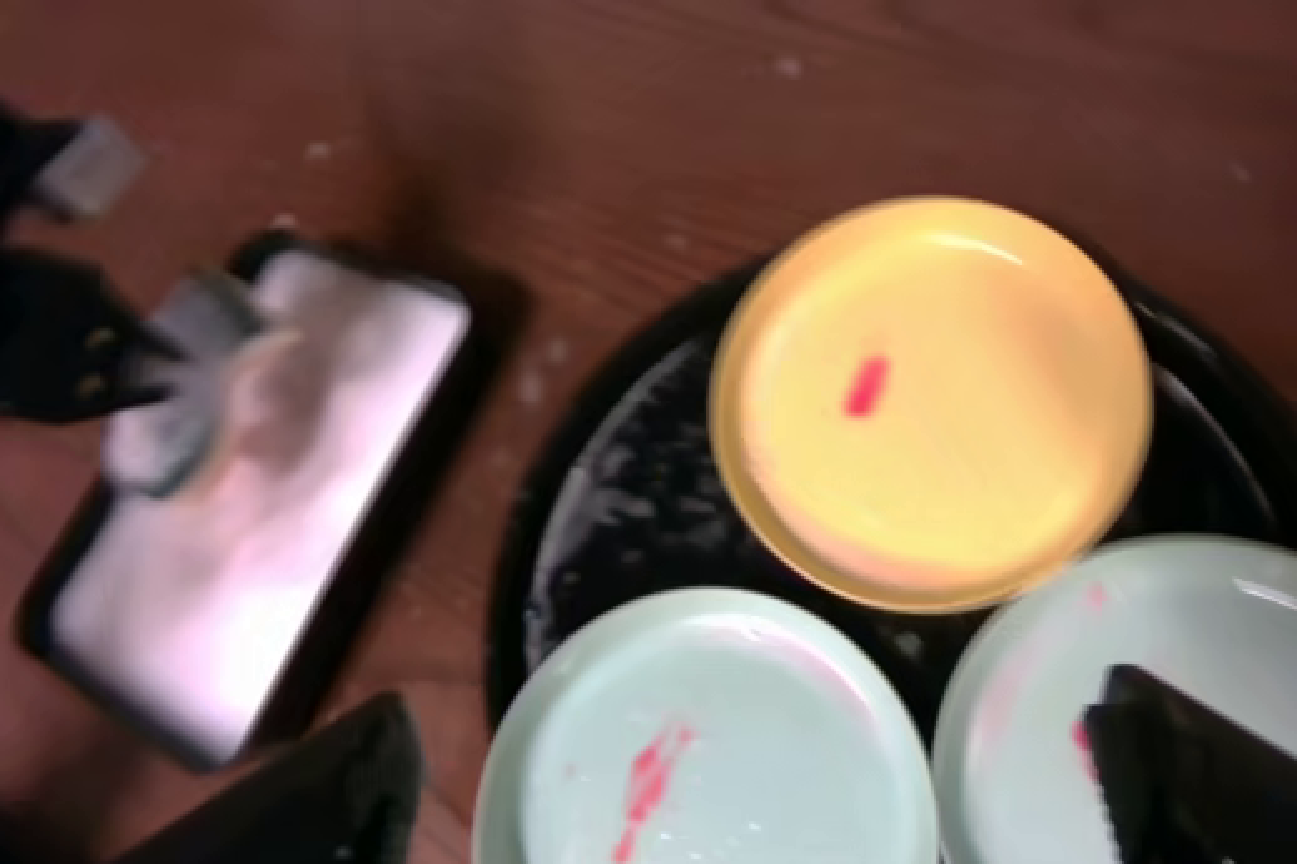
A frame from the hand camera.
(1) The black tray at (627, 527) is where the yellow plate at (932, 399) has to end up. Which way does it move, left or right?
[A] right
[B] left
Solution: B
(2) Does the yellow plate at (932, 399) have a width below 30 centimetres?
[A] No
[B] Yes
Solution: B
